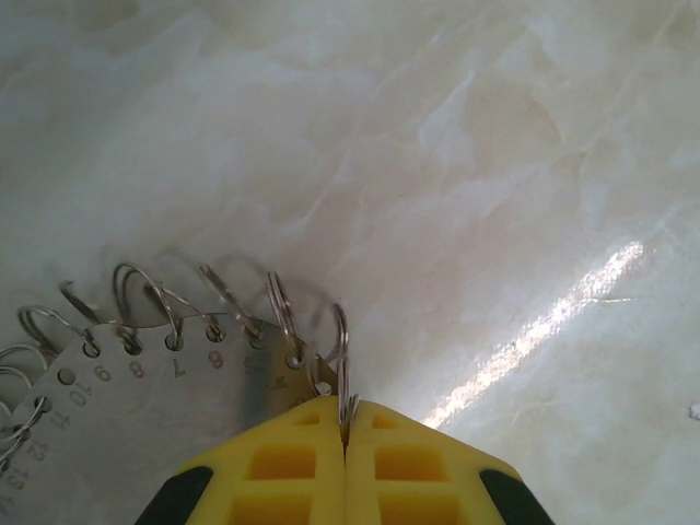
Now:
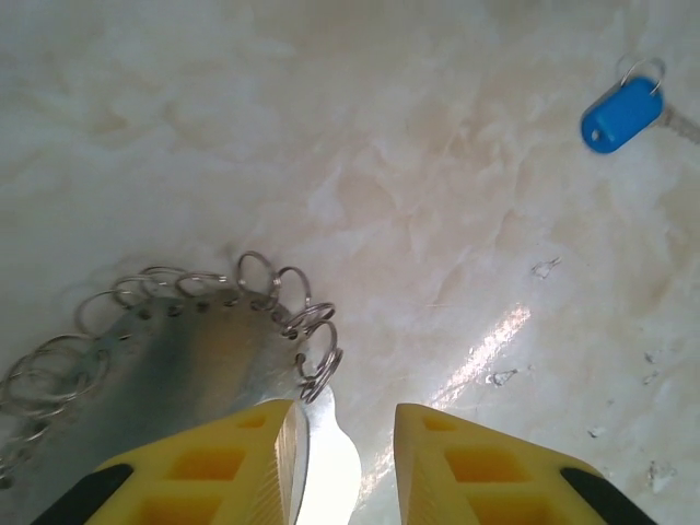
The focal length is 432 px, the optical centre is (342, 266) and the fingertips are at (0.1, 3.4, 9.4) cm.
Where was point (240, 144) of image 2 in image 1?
[310, 38]
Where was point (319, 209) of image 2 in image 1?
[436, 144]
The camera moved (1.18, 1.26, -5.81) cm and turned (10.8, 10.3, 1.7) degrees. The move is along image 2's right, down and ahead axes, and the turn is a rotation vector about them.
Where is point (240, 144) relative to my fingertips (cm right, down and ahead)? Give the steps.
Match in image 1: (310, 38)
Lens distortion: small, but the point shifts too little to triangulate reliably
Depth ≈ 16.5 cm
Right of the camera = (x − centre x) × depth / focal length = (240 − 342) × 16.5 / 432 = -3.9 cm
Down from the camera = (y − centre y) × depth / focal length = (144 − 266) × 16.5 / 432 = -4.7 cm
Offset = (right, down, depth) − fingertips = (-3.9, -4.7, 16.5) − (0.1, 3.4, 9.4) = (-4.0, -8.1, 7.1) cm
If I closed now, would that point be between the fingertips? no
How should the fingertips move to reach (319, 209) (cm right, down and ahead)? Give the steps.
Match in image 1: (436, 144)
Lens distortion: small
Without the rotation = (436, 144) rotated by (-10.8, -10.3, -1.7) degrees = (353, 229)
Parallax in x = 353 − 319 = 34 px
Pixels from centre = 353 − 342 = 11 px
Depth = (focal length × move right − pixels from centre × move ahead) / parallax = (432 × 1.18 − 11 × (-5.81)) / 34 = (509.76 − (-63.91)) / 34 = 573.67 / 34 = 16.9 cm
Right of the camera = (x − centre x) × depth / focal length = (319 − 342) × 16.9 / 432 = -0.9 cm
Down from the camera = (y − centre y) × depth / focal length = (209 − 266) × 16.9 / 432 = -2.2 cm
Offset = (right, down, depth) − fingertips = (-0.9, -2.2, 16.9) − (0.1, 3.4, 9.4) = (-1.0, -5.6, 7.5) cm
If I closed now, would that point be between the fingertips? no
